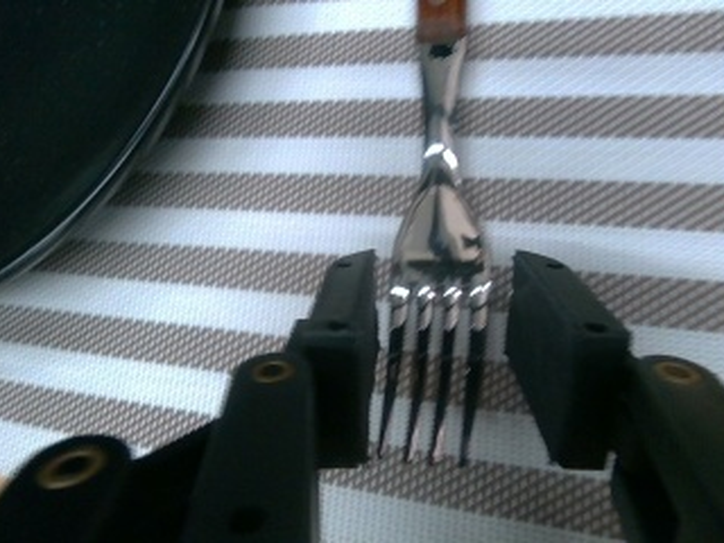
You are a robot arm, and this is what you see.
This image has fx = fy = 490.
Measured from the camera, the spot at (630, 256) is 10.9 cm away.
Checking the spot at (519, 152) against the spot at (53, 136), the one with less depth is the spot at (519, 152).
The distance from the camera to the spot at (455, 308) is 9.8 cm.
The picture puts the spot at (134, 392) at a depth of 14.2 cm.
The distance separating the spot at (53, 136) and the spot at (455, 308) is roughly 13.8 cm.
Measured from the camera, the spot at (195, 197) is 14.9 cm away.
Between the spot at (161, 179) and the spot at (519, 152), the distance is 10.6 cm.
